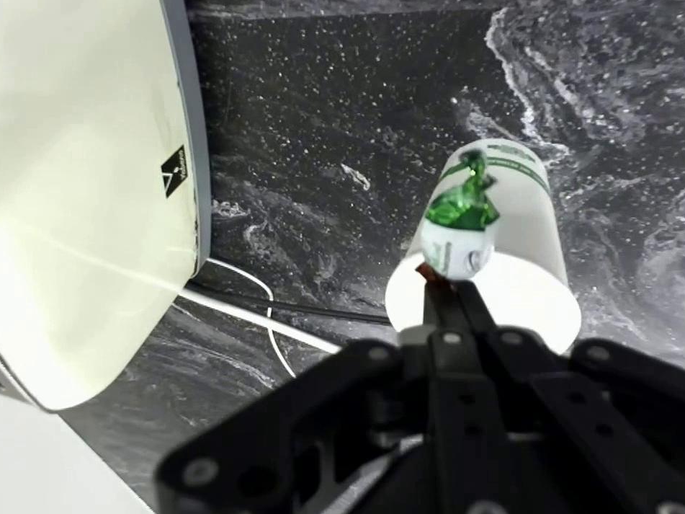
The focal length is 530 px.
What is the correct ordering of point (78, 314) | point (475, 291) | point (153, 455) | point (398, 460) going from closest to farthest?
point (398, 460) → point (475, 291) → point (78, 314) → point (153, 455)

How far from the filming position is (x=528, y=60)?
26.8 cm

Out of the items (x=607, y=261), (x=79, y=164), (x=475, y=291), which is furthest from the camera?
(x=607, y=261)

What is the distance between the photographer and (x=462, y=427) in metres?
0.089

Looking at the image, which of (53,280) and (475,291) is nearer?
(475,291)

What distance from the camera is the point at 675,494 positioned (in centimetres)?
7.1

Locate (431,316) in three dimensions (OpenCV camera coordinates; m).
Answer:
(0.026, 0.017, 0.150)

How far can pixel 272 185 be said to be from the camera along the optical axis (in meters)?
0.371

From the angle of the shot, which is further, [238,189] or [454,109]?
[238,189]

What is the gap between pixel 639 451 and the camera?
81mm

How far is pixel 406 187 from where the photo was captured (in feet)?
1.123

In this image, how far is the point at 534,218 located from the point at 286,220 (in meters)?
0.193

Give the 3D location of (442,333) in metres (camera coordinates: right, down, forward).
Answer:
(0.024, 0.019, 0.128)

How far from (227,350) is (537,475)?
1.594 feet

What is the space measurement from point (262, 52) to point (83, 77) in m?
0.103

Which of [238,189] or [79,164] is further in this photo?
[238,189]

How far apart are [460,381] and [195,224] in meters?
0.302

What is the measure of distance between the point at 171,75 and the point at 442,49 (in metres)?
0.147

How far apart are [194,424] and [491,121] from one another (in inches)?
22.78

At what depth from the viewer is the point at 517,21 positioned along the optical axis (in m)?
0.256

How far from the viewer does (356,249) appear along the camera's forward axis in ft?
1.288

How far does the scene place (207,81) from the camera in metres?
0.326

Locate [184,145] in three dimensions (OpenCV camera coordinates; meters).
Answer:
(-0.096, -0.067, 0.322)
